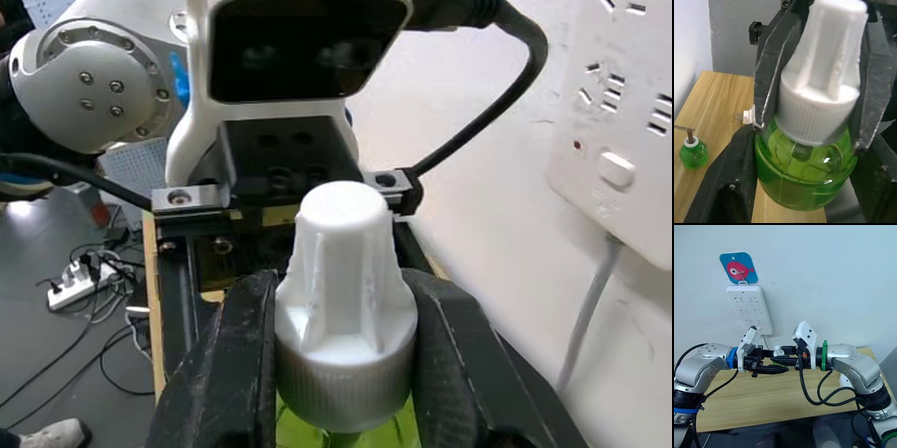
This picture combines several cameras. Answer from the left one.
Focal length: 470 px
longest side of the white cap located at x=343, y=272: 5 cm
the white cap located at x=343, y=272 observed depth: 8 cm
